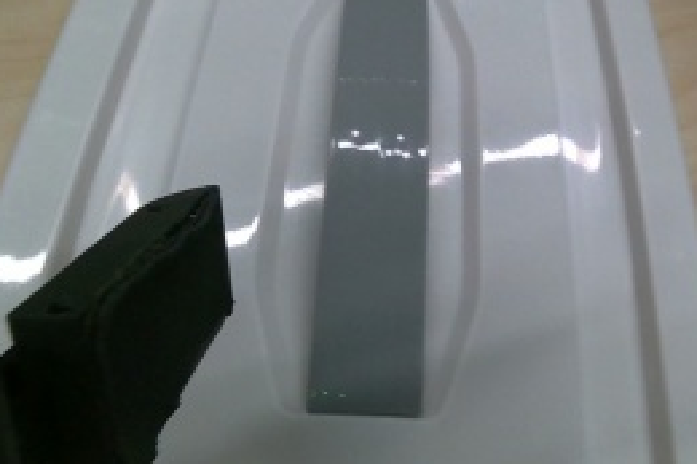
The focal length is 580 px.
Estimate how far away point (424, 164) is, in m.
0.143
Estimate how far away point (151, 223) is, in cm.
8.1
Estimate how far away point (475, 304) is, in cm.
13.7
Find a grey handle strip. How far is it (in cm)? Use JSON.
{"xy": [382, 189], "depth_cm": 13.8}
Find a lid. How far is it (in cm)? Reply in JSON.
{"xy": [258, 28], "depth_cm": 16.6}
